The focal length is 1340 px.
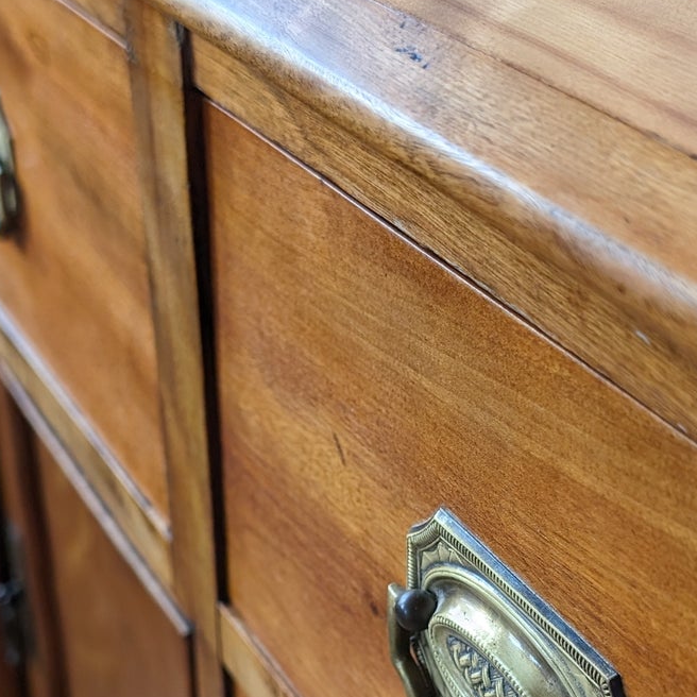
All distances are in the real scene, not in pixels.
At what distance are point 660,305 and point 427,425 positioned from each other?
4.9 inches

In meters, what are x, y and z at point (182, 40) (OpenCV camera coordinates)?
(-0.05, -0.09, 0.39)

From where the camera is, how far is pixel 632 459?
0.26 m

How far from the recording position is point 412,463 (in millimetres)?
345

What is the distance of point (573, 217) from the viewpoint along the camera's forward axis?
0.23 m

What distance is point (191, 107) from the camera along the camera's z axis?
40 centimetres

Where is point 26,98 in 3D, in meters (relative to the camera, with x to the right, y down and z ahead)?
(-0.13, -0.10, 0.54)

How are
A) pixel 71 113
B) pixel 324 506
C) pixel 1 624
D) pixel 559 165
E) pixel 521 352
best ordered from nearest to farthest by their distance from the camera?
pixel 559 165 < pixel 521 352 < pixel 324 506 < pixel 71 113 < pixel 1 624

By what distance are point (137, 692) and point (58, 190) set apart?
0.93 ft

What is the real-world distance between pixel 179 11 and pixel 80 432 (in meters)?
0.29

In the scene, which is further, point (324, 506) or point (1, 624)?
point (1, 624)

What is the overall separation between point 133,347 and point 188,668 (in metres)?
0.16

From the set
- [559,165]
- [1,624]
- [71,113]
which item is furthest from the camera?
[1,624]

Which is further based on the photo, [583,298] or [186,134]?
[186,134]

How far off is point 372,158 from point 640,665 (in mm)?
124

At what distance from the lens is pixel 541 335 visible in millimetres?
275

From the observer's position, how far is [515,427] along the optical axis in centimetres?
30

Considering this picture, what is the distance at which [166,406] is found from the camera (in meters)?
0.49

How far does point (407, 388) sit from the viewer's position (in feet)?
1.10

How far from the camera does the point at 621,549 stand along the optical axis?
0.28 meters

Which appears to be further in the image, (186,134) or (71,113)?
(71,113)

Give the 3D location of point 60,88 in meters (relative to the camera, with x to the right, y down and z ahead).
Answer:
(-0.11, -0.10, 0.50)

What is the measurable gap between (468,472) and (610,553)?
49 mm
